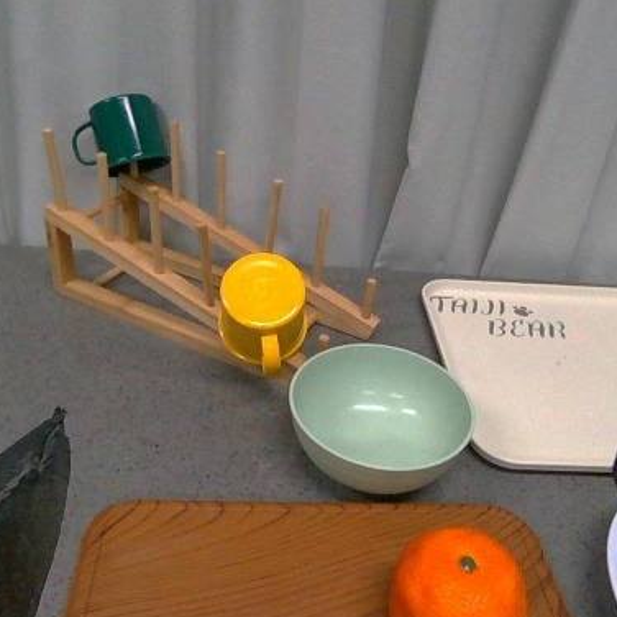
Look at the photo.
(1) Report the orange seen at column 458, row 607's offset above or below the gripper's aim line in the gripper's frame. Use centimeters. Format: JSON Count up as positive.
Solution: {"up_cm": -22.3}
(2) Say the move that gets the fingers lined up with the cutting board seen at column 228, row 604. Use centimeters. Format: JSON Positive means left and up.
Solution: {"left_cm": 3.8, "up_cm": -27.3}
(3) How much does the wrist need to advance for the fingertips to be even with the orange seen at column 458, row 607? Use centimeters. Format: JSON
Solution: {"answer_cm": 13.4}
(4) Would a 8 centimeters advance of the TCP along its approach vector fall short of the cutting board seen at column 228, row 604? Format: JSON
Solution: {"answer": true}
(5) Which side would I find the orange seen at column 458, row 607 on relative to my fingers, left or right? Format: JSON
Solution: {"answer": "right"}
